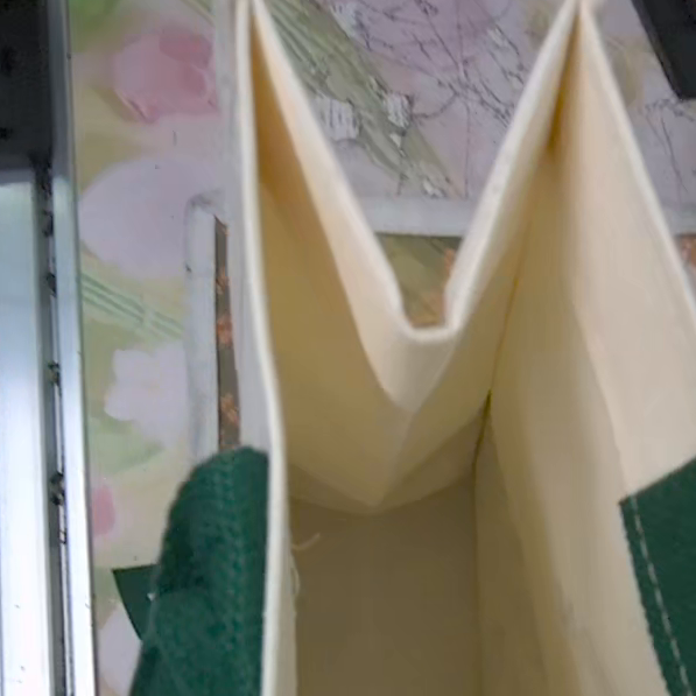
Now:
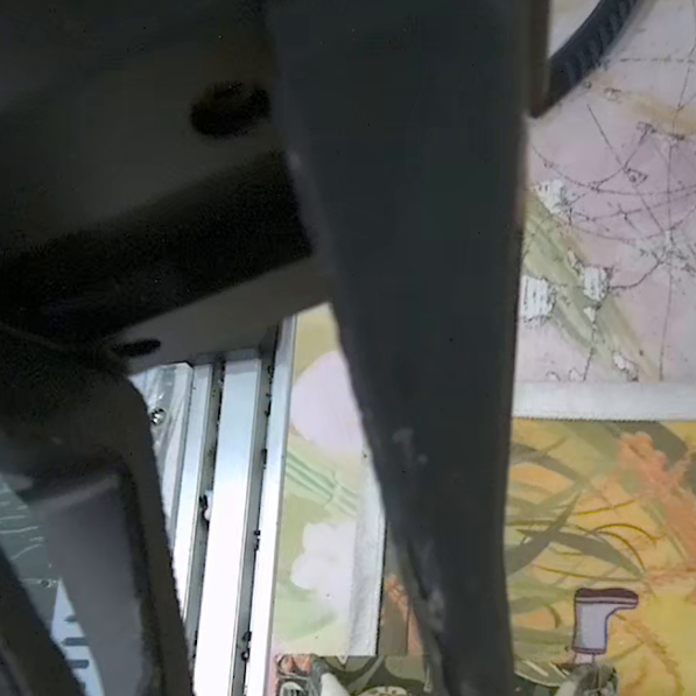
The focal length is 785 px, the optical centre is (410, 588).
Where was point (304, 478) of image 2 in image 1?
[107, 302]
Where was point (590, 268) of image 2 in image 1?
[392, 95]
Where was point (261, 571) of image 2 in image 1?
[67, 406]
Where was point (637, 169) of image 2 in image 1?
[427, 1]
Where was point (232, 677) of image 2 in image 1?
[48, 520]
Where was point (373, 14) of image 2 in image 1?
moved
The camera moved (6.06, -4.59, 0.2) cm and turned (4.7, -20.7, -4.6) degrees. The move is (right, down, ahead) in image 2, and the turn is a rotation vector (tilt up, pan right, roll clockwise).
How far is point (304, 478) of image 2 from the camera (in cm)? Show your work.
Same point in image 1: (107, 302)
Lens distortion: small, but non-square pixels can throw off triangulation
Estimated depth ≈ 39.5 cm
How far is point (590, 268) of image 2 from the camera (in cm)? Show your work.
Same point in image 1: (392, 95)
Lens distortion: small, but non-square pixels can throw off triangulation
Estimated depth ≈ 37.4 cm
